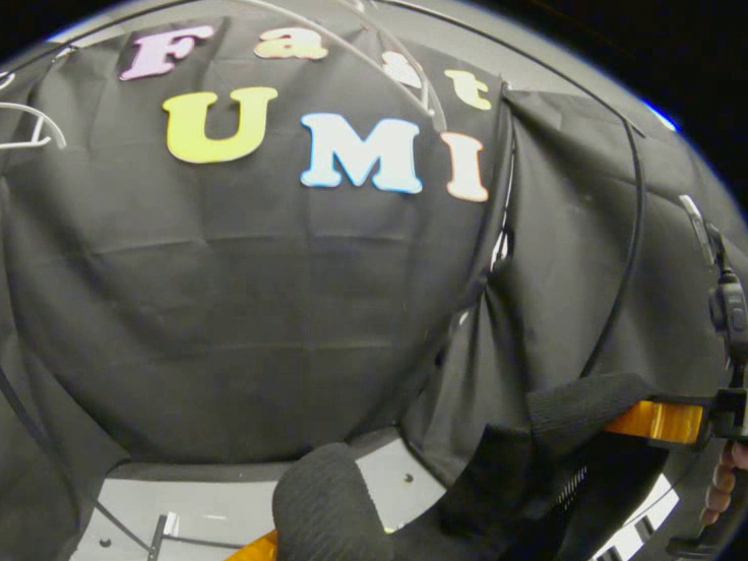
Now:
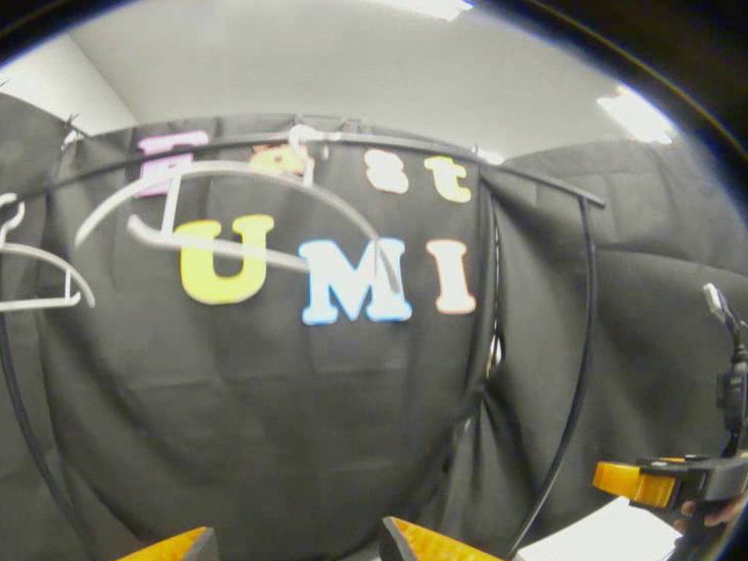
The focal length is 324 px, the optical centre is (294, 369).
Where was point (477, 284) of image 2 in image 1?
[490, 180]
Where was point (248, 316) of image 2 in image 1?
[239, 178]
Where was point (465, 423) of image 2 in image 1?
[463, 316]
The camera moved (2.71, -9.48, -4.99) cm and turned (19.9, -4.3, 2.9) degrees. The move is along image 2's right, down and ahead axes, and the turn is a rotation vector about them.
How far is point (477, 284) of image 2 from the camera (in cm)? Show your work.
Same point in image 1: (490, 180)
Lens distortion: too large to triangulate
Depth by eye ≈ 75.8 cm
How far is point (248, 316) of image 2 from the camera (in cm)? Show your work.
Same point in image 1: (239, 178)
Lens distortion: too large to triangulate
Depth by eye ≈ 72.3 cm
